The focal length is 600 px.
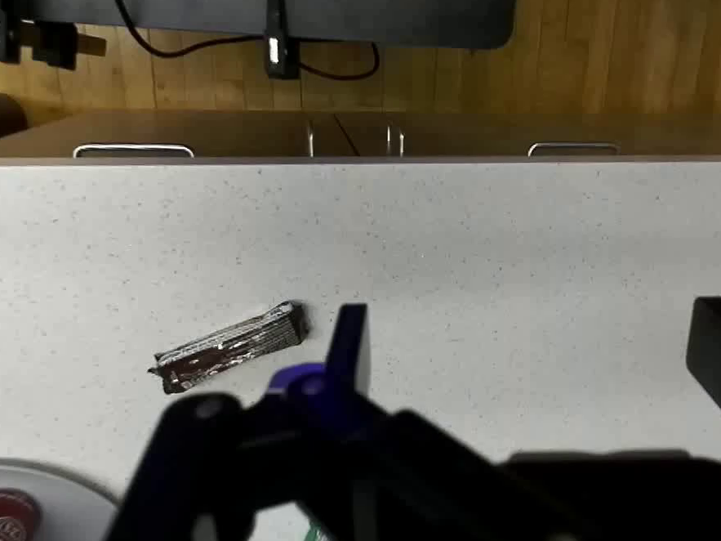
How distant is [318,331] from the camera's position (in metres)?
0.518

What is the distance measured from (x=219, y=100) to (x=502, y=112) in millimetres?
661

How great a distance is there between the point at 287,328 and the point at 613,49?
1303 millimetres

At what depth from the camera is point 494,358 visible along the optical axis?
1.800 feet

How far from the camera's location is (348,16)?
579 mm

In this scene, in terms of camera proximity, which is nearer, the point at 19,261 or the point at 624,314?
the point at 19,261

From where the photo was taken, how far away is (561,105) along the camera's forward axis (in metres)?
1.448

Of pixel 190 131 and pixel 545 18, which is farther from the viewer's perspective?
pixel 545 18

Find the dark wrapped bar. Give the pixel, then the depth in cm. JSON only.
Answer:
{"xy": [228, 349], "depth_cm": 48.6}

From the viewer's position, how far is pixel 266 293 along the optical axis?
0.501 meters

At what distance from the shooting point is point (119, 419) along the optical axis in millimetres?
525

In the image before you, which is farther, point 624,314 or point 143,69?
point 143,69

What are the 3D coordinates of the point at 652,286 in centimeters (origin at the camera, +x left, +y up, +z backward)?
(-27.7, -1.5, -54.3)

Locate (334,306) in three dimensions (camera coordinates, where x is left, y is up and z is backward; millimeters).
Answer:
(21, -30, -512)

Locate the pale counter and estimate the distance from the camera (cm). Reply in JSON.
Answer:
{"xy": [478, 231], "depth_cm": 50.4}

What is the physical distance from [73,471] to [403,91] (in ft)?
3.563

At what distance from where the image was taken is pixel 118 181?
45.8 centimetres

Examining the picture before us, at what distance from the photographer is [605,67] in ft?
4.698

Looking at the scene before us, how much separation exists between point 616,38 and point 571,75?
0.479ft
